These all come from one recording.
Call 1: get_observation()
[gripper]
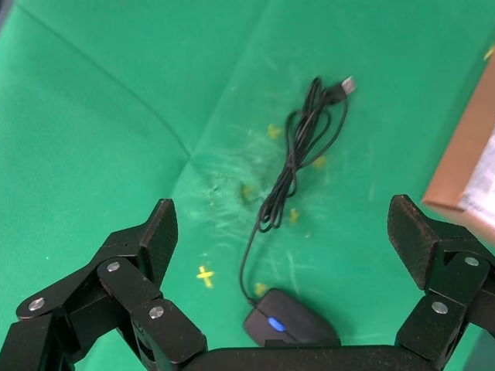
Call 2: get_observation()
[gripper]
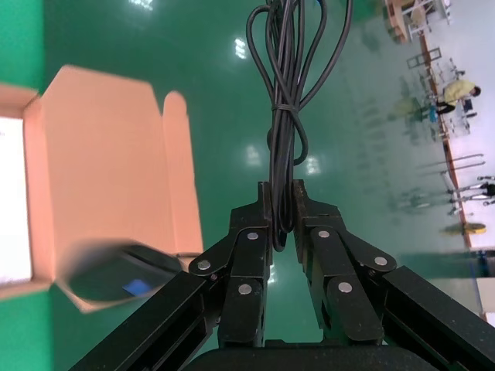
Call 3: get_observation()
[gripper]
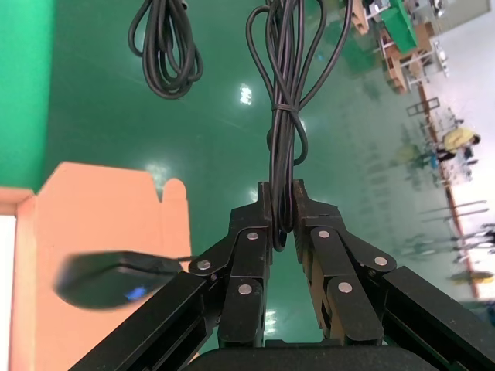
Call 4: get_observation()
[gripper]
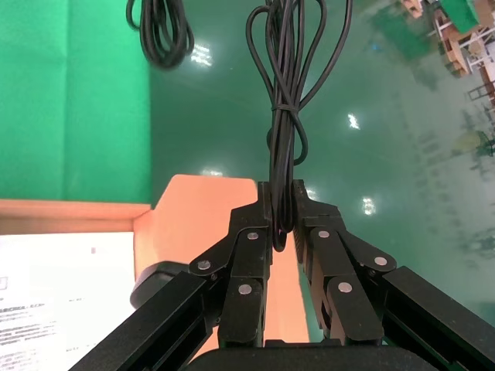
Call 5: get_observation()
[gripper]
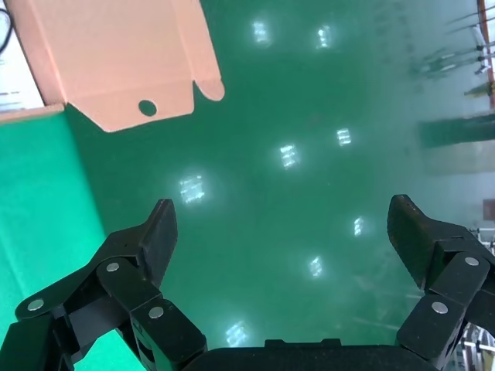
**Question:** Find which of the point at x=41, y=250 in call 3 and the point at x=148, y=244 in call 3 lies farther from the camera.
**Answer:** the point at x=148, y=244 in call 3

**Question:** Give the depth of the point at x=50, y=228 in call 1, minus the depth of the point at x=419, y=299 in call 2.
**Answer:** 19.0 cm

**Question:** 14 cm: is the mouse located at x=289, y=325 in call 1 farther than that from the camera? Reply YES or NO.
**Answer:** YES

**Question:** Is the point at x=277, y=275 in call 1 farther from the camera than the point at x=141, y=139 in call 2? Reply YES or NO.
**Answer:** NO

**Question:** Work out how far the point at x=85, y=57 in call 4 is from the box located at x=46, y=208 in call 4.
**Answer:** around 20.1 cm

